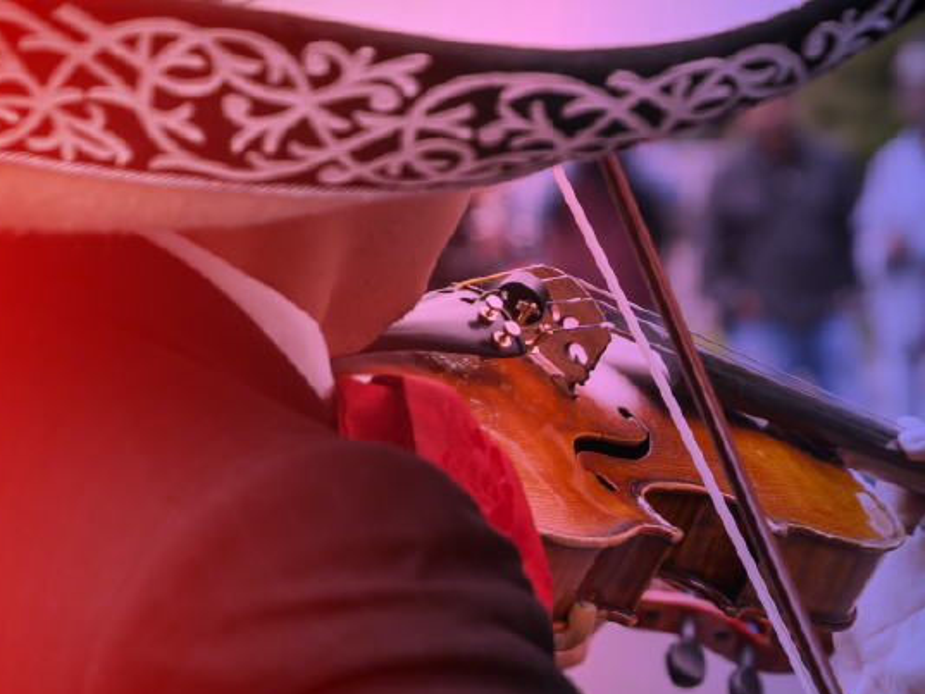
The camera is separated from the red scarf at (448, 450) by 105 centimeters.
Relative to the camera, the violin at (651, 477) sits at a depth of 134 centimeters.
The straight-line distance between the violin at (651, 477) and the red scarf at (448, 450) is 31 centimeters.
